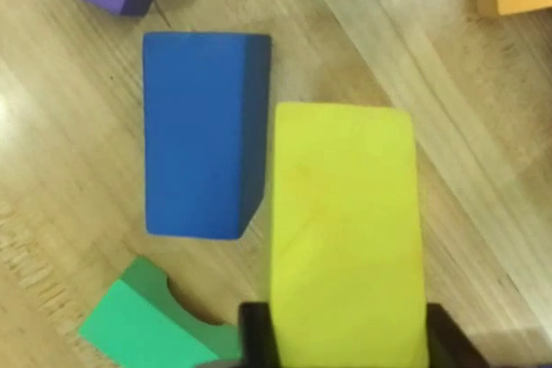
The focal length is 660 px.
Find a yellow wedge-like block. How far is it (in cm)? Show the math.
Location: (348, 229)
Endpoints: (269, 270), (422, 262)
Span in the image = sqrt((422 - 269)^2 + (270 - 262)^2) = 153 px
True span ≈ 3.7 cm
Distance = focal length * true span / span in the image = 660 * 3.7 / 153 = 16.0 cm
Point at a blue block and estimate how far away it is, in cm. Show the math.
Location: (192, 136)
Endpoints: (204, 238), (207, 32)
Span in the image = sqrt((207 - 204)^2 + (238 - 32)^2) = 206 px
True span ≈ 7.4 cm
Distance = focal length * true span / span in the image = 660 * 7.4 / 206 = 23.7 cm
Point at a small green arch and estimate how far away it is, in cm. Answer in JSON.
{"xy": [150, 333], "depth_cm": 31.4}
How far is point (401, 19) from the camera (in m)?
0.283
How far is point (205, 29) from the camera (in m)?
0.301
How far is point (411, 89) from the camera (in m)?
0.292
